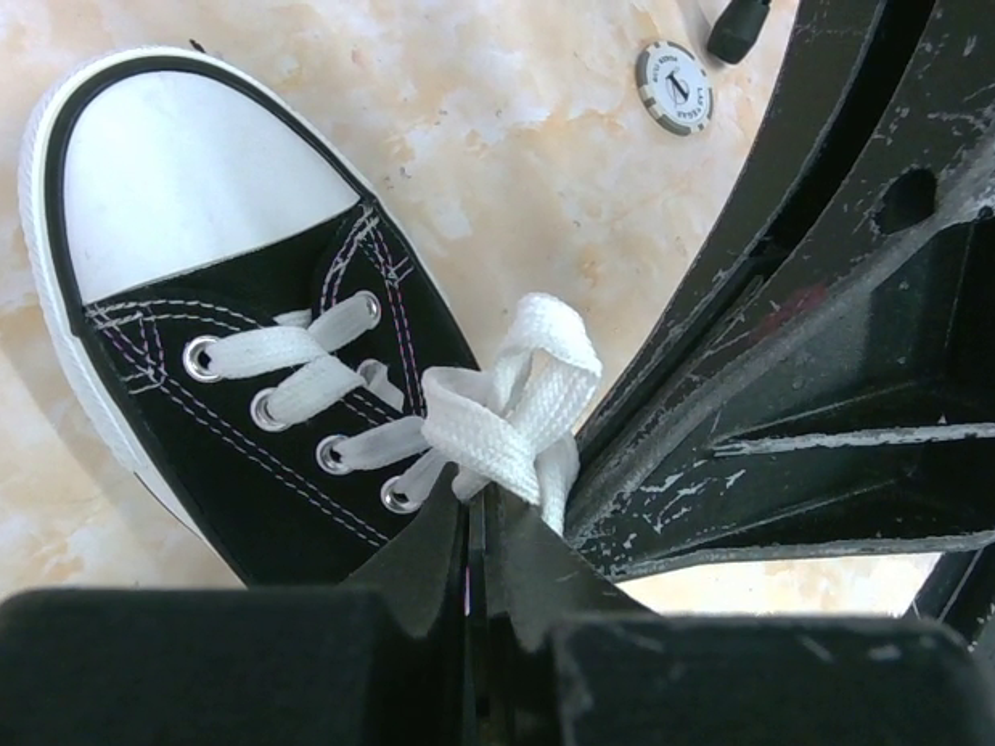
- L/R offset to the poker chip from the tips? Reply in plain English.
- Just about 78mm to the right.
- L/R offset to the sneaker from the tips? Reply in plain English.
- Just about 49mm to the left.
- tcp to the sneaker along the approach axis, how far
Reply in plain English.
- I'd say 24mm.
